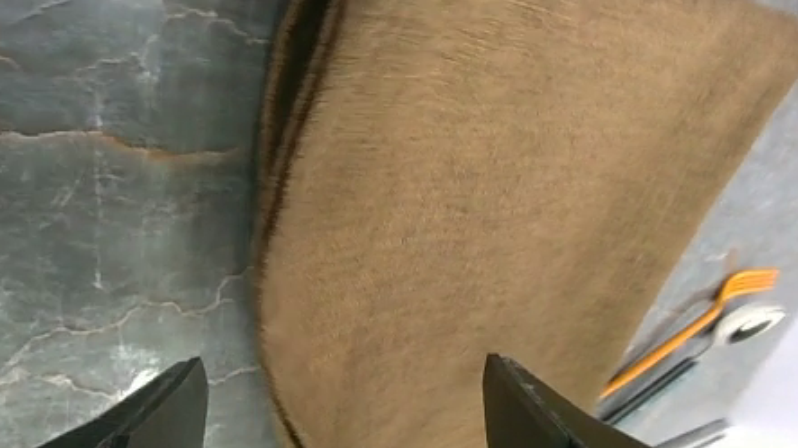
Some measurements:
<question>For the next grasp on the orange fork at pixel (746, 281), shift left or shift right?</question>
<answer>right</answer>
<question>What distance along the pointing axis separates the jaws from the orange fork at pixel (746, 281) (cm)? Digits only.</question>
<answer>23.1</answer>
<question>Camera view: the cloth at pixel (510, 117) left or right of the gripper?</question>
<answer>right</answer>
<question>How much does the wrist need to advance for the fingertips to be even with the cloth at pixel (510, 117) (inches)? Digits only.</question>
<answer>3.2</answer>
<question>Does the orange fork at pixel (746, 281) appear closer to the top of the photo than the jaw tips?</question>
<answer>yes</answer>
